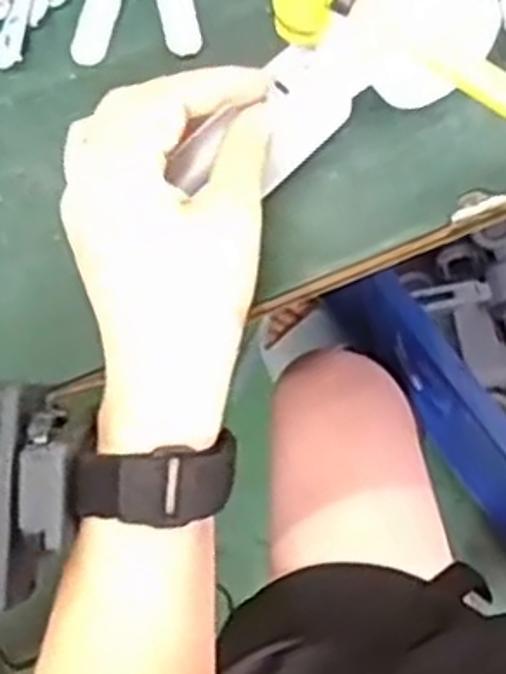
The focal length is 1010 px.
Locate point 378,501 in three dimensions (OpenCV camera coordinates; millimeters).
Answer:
(79, 102, 630)

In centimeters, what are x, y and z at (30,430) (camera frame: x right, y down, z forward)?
(-6.9, 2.9, 32.9)

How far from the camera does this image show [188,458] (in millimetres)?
331

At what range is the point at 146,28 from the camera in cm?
44.8

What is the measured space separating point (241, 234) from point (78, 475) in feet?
0.31

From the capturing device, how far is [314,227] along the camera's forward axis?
411 millimetres

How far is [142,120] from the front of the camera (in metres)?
0.35

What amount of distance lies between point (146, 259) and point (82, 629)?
0.400 feet

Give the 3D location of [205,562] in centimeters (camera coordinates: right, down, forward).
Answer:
(-1.5, 7.7, 35.6)

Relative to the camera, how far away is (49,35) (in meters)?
0.45

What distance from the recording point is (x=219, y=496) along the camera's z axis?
338mm

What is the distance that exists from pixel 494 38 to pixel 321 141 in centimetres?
8.2

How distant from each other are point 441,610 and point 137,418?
29.8 cm

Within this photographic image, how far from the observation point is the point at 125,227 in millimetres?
346

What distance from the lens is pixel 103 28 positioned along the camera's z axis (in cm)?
45.0

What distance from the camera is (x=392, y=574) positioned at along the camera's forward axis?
583mm
